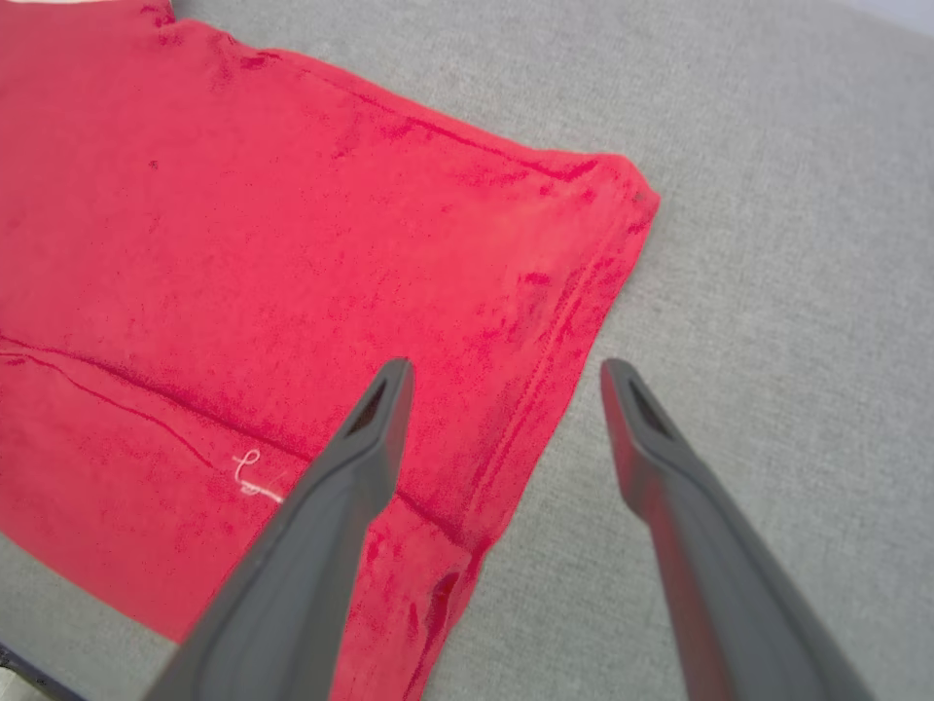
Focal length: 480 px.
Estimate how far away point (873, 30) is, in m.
0.28
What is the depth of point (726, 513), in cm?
7.0
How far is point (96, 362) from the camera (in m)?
0.20
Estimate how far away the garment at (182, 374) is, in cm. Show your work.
Real size ≈ 26.1 cm
Opposite edges: (106, 600), (291, 54)
Size in pixels = √((291 − 106)² + (600 − 54)²) = 576 px
Depth = focal length × real size / size in pixels = 480 × 26.1 / 576 = 21.8 cm
